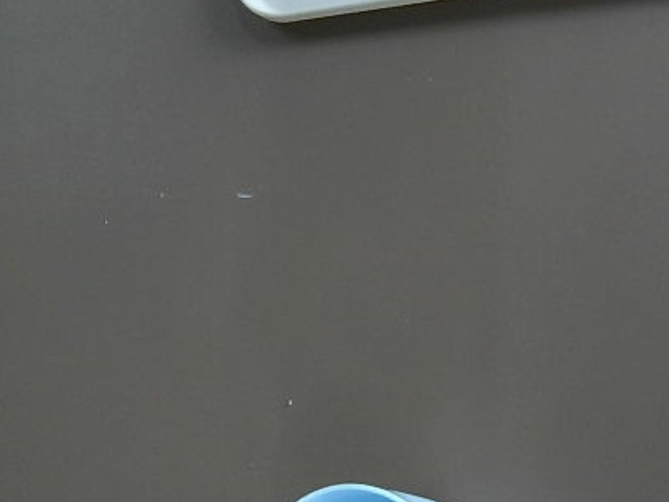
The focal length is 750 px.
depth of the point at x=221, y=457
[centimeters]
37 cm

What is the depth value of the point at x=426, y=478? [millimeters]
328 mm

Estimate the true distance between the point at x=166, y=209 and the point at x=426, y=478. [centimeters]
20 cm

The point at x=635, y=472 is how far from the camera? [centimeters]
29 cm

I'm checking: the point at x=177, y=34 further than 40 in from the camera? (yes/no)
No

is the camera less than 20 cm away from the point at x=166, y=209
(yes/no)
No

